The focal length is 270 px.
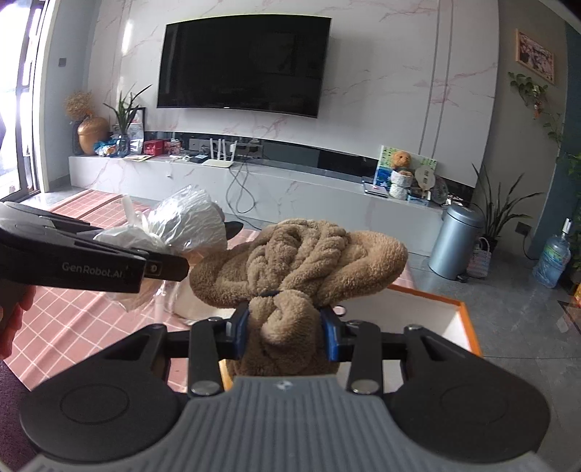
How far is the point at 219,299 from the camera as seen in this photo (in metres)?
0.15

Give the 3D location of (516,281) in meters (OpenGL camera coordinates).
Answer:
(1.623, -0.264, -1.400)

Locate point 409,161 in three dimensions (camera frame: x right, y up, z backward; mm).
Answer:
(742, 510, -1490)

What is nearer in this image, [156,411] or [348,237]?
[156,411]

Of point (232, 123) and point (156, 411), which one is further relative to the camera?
point (232, 123)

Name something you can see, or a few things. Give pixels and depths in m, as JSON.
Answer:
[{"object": "orange box", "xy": [429, 305], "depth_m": 0.336}, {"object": "grey bin", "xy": [456, 241], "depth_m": 1.280}, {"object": "knotted brown plush towel", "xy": [301, 261], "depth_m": 0.152}]

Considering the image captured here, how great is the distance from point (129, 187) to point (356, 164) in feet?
5.41

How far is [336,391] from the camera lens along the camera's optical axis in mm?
61

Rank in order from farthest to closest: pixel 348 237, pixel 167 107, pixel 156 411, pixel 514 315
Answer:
pixel 167 107 > pixel 514 315 > pixel 348 237 > pixel 156 411

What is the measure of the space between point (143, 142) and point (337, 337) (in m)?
2.27

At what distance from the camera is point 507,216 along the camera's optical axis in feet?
4.39

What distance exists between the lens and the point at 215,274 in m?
0.17

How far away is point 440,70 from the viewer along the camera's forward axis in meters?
1.25

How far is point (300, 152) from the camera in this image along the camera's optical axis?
1706 mm

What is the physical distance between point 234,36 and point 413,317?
70.86 inches

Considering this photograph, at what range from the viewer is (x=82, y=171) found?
1821mm

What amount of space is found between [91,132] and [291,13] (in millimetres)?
1816

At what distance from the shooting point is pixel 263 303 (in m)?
0.13
